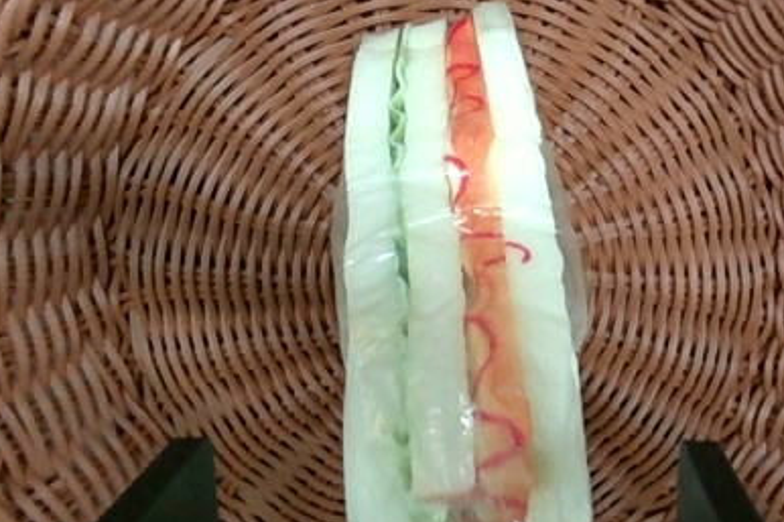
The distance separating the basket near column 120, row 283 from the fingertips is 153 mm.
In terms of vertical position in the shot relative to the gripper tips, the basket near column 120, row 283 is further up.
